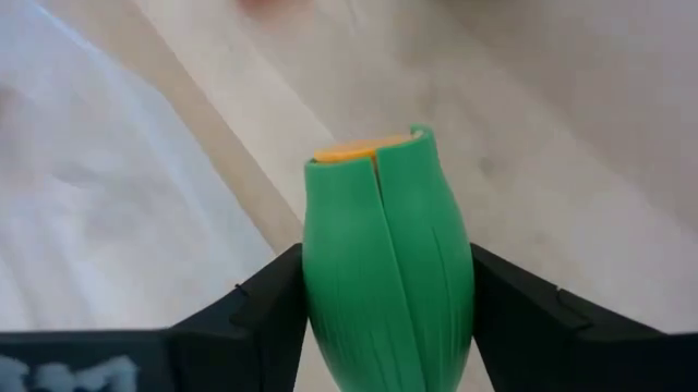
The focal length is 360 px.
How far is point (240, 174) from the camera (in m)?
0.222
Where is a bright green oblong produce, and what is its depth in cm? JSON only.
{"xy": [386, 245], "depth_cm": 7.5}
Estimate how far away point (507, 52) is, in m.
0.192
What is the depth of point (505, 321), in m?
0.077
